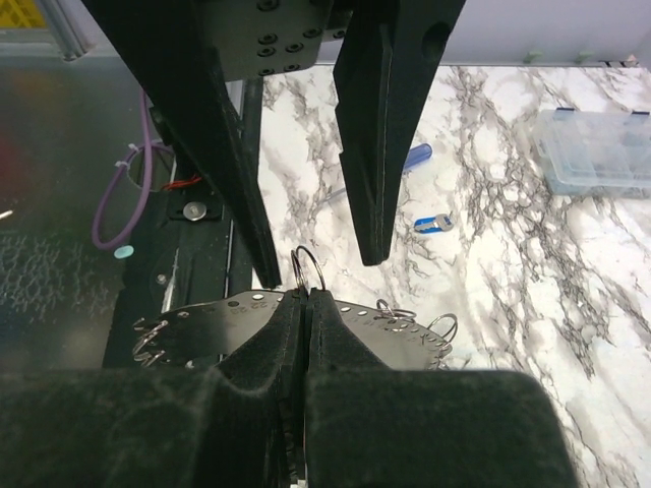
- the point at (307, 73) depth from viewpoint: 687 millimetres
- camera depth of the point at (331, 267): 496 millimetres
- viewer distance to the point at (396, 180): 127 millimetres
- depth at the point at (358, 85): 122 millimetres
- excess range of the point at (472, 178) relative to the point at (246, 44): 448 millimetres
